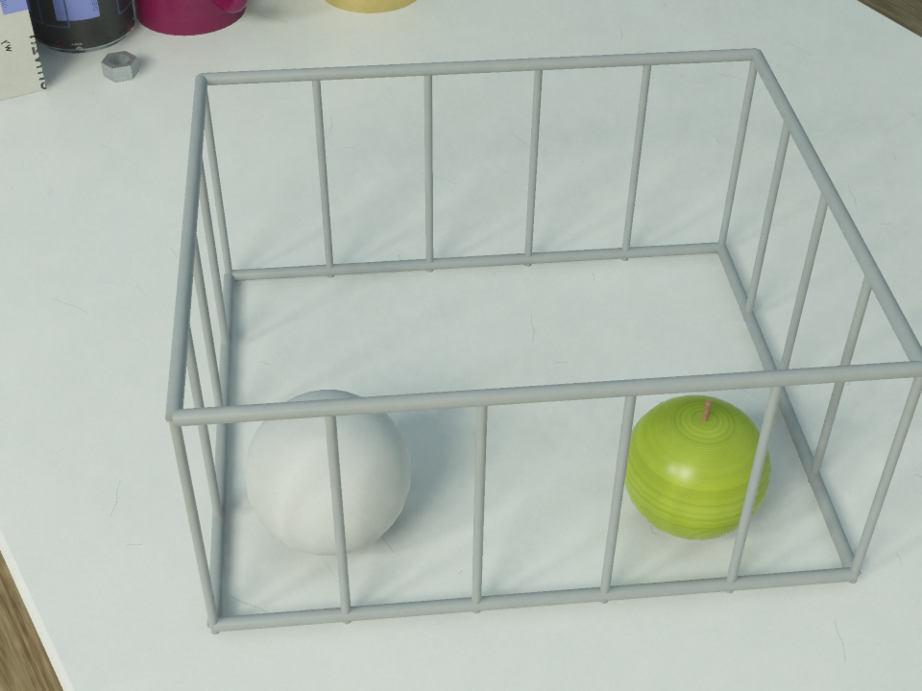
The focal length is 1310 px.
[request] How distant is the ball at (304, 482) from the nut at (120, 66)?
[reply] roughly 41.2 centimeters
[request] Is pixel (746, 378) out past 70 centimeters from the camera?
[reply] nope
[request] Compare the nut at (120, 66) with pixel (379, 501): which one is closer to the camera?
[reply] pixel (379, 501)
